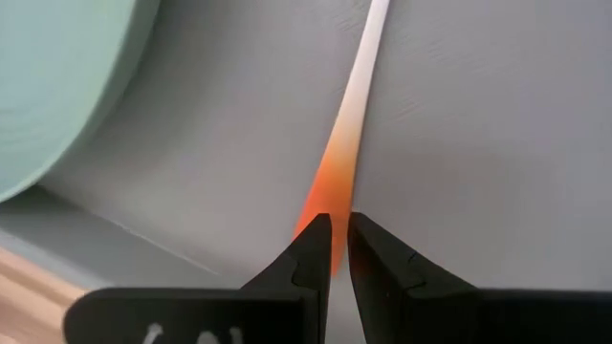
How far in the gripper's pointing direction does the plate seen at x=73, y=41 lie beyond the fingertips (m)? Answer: 0.03
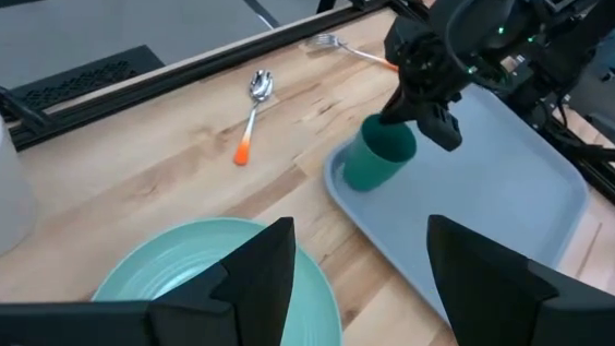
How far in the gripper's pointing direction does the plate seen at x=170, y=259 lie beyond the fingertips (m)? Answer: 0.23
